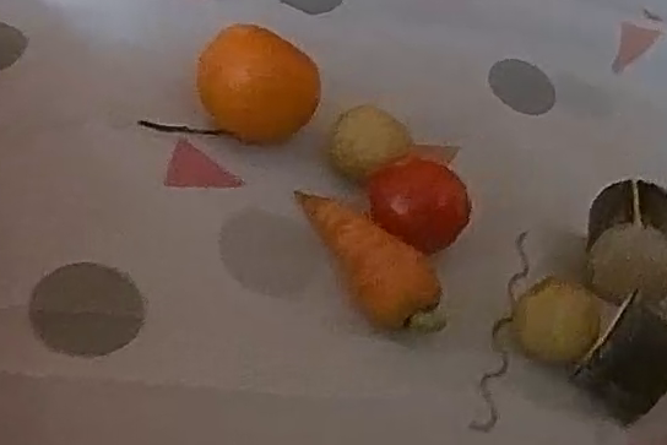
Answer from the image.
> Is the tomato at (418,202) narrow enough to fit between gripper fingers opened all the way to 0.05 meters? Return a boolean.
true
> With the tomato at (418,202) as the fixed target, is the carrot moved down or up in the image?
up
